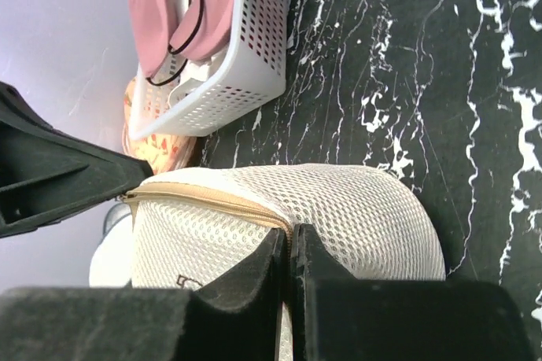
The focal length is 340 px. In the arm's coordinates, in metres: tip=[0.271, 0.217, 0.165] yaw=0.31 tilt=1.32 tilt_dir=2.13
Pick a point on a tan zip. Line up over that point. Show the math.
Tan zip: pixel (204, 197)
Going straight down, the gripper lands at: (333, 240)
Error right in the image ≈ -0.043 m
Error up in the image ≈ 0.022 m
Image right, in the arm's axes = (cos(yaw), sin(yaw)) = (cos(0.31), sin(0.31)) = (0.952, 0.305)
Image up, in the arm's axes = (-sin(yaw), cos(yaw)) = (-0.305, 0.952)
Move = error right · image right + error up · image up = -0.043 · (0.952, 0.305) + 0.022 · (-0.305, 0.952) = (-0.048, 0.008) m
Goal = tip + move = (0.271, 0.217) + (-0.048, 0.008) = (0.223, 0.225) m
Distance to move = √((-0.048)² + 0.008²) = 0.049 m
Lined up before moving (within 0.02 m)? 0.049 ≥ 0.02, so no
